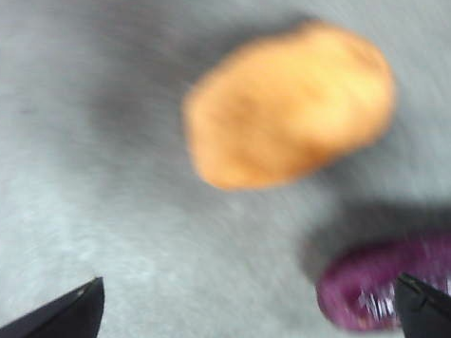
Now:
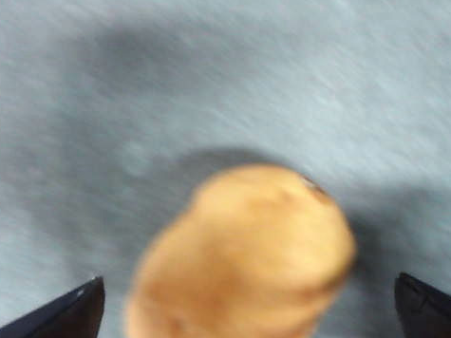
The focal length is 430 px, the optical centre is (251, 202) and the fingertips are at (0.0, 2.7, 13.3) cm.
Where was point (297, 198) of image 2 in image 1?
[364, 56]
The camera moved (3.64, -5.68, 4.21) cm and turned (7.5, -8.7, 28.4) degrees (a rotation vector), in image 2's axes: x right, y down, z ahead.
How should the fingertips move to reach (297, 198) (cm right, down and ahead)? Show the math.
Match in image 1: (364, 56)
Lens distortion: small
Corrected for the turn = (364, 56) rotated by (-7.5, 8.7, -28.4) degrees = (357, 59)
Disparity in y = 59 - 198 = -139 px
Pixels from centre = 59 - 202 = -143 px
Depth = (focal length · move down - pixels from centre · move ahead) / disparity = (430 · (-5.68) - (-143) · 4.21) / (-139) = (-2442.4 - (-602.03)) / (-139) = -1840.37 / (-139) = 13.2 cm
Right of the camera = (x - centre x) · depth / focal length = (297 - 251) · 13.2 / 430 = 1.4 cm
Down from the camera = (y - centre y) · depth / focal length = (198 - 202) · 13.2 / 430 = -0.1 cm
Offset = (right, down, depth) - fingertips = (1.4, -0.1, 13.2) - (0.0, 2.7, 13.3) = (1.4, -2.8, -0.1) cm
If I closed now, would that point be between the fingertips? no
